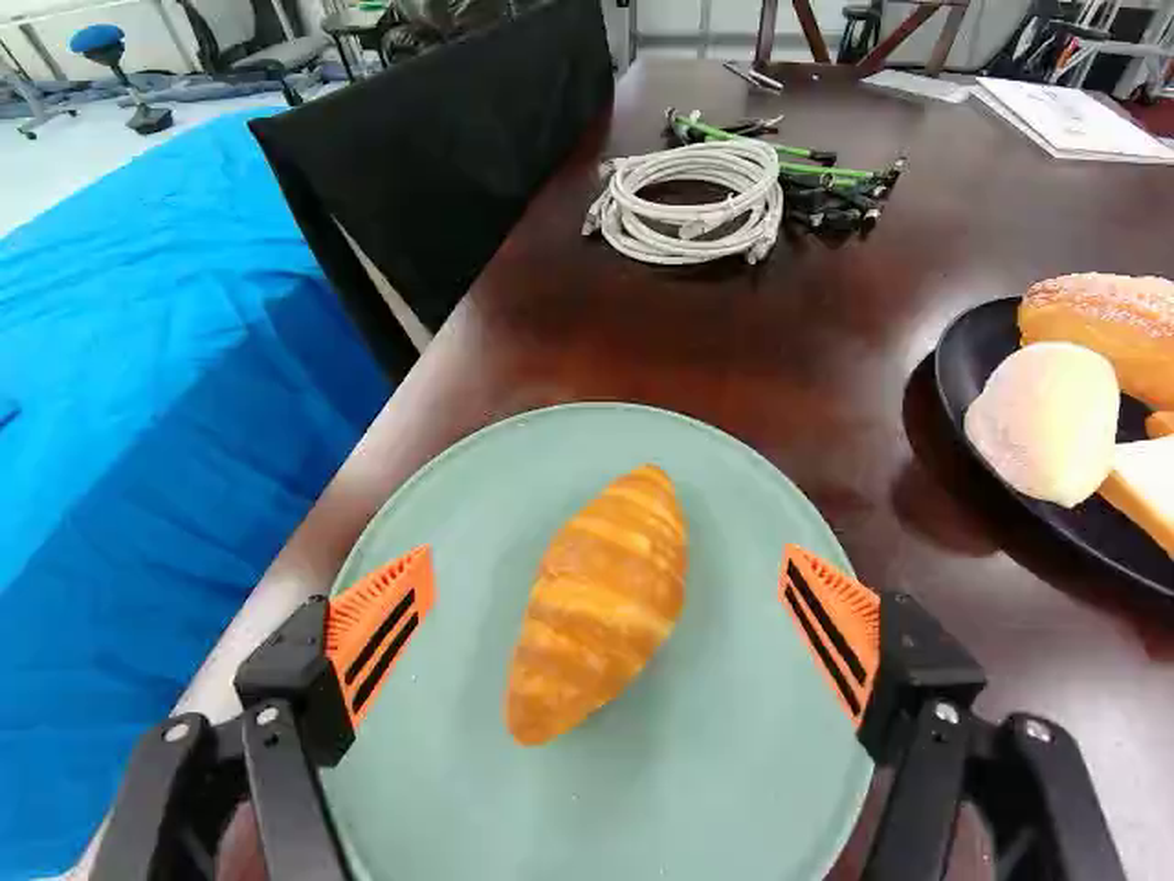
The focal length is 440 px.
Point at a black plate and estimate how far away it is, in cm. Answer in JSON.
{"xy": [991, 478], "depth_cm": 26.5}
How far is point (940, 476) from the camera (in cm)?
26.7
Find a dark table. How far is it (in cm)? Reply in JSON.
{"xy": [531, 303], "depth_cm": 37.5}
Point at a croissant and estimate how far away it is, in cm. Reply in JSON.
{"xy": [600, 604], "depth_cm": 18.2}
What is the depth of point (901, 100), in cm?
64.9
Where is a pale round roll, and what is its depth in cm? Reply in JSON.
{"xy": [1044, 423], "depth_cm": 22.6}
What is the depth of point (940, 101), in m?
0.646
